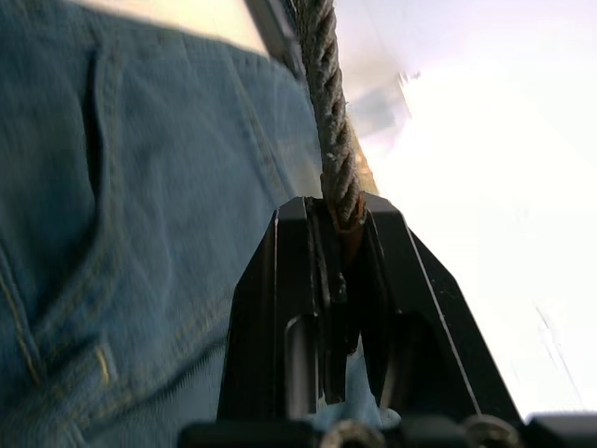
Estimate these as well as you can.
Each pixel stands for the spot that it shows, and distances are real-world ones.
- What is the Euclidean distance between the spot at (36,138) and the spot at (317,220)?
- 4.5 in
- Roughly how far is the spot at (451,208) from the spot at (18,173) in the actual scene?
- 24.4 in
- Determine the distance from the spot at (527,125) to the spot at (184,414).
- 25.0 in
- What's the camera's distance to the spot at (36,138)?
- 5.0 in
- How far is the spot at (451,208) from me, looking through this camera?
- 24.6 in
